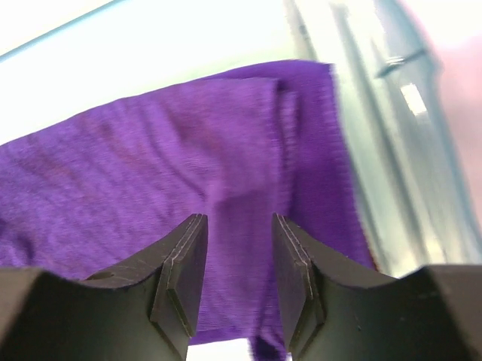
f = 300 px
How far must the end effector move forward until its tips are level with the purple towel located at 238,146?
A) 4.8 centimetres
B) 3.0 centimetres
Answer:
A) 4.8 centimetres
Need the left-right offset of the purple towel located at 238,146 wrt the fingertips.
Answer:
0.2 centimetres to the right.
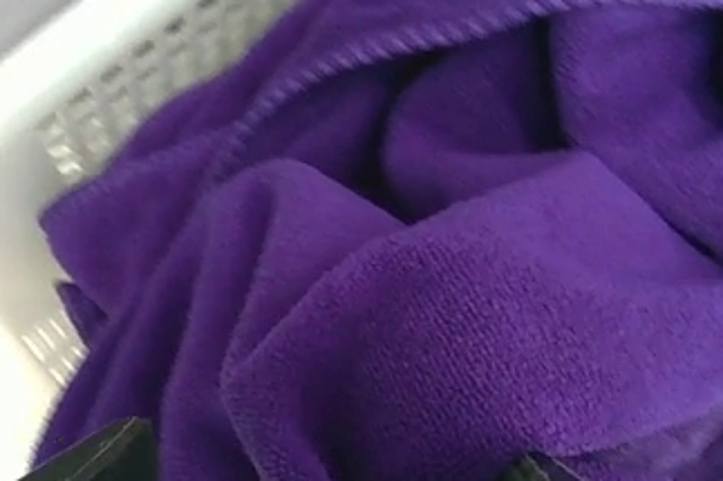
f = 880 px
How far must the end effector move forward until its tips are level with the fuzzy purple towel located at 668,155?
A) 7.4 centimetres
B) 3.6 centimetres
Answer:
A) 7.4 centimetres
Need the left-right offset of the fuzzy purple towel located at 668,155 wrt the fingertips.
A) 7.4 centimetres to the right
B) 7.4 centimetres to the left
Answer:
A) 7.4 centimetres to the right
